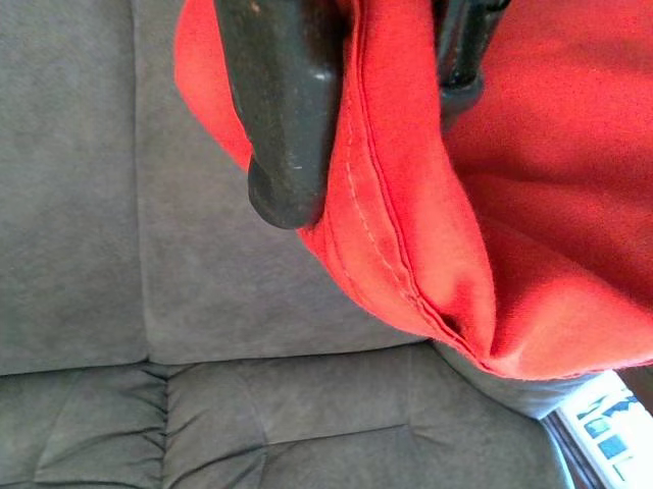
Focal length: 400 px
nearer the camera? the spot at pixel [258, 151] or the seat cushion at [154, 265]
I'd say the spot at pixel [258, 151].
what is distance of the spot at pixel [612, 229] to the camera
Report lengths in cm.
8.2 cm from the camera.
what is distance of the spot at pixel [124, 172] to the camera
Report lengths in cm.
Roughly 37.8 cm from the viewpoint.
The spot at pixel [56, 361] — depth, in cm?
About 53.6 cm.
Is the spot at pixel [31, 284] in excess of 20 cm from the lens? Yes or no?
yes
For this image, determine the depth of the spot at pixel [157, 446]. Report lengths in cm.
About 57.9 cm.
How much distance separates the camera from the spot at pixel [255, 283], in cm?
The spot at pixel [255, 283] sits about 48.9 cm away.
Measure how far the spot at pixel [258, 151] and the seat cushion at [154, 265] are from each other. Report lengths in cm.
Around 43.2 cm, point to point.
